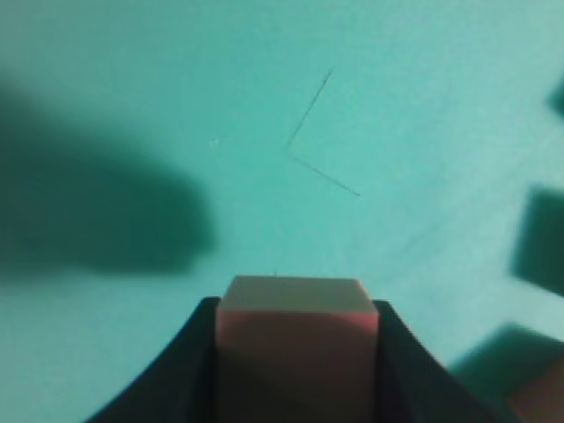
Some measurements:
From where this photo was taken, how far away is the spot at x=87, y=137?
162mm
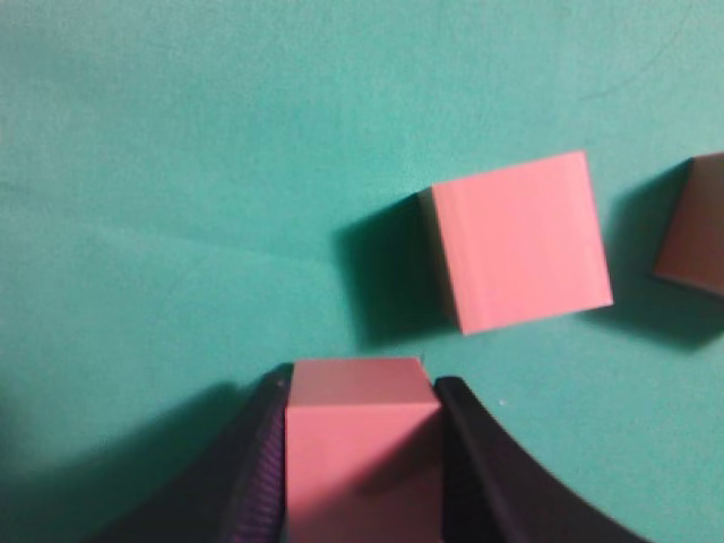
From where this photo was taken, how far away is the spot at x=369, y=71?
135mm
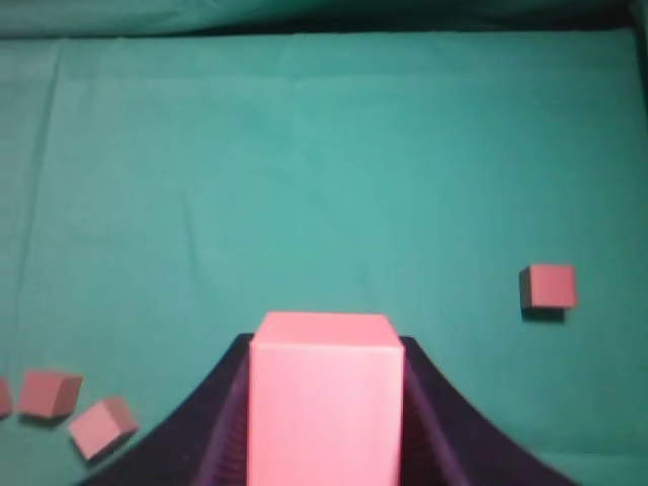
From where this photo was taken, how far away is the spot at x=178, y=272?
418mm
